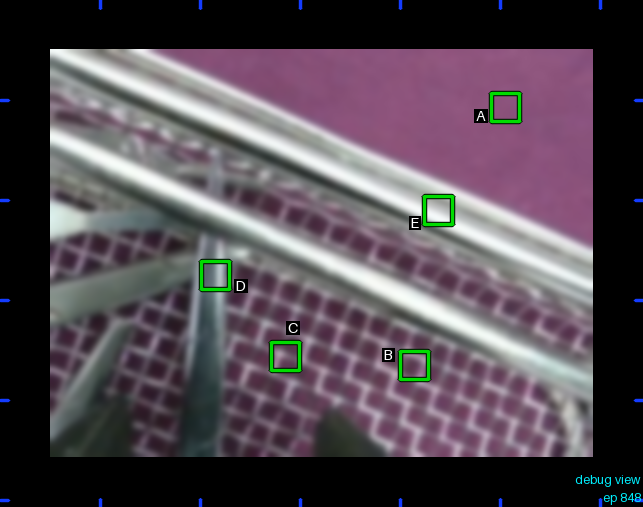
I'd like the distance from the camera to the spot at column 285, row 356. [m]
0.15 m.
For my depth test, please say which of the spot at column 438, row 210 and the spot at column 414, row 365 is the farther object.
The spot at column 414, row 365.
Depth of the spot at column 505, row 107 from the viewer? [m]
0.16 m.
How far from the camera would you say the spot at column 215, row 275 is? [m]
0.14 m.
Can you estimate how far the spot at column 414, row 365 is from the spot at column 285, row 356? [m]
0.03 m.
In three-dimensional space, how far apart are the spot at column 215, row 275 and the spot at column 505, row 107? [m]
0.07 m.
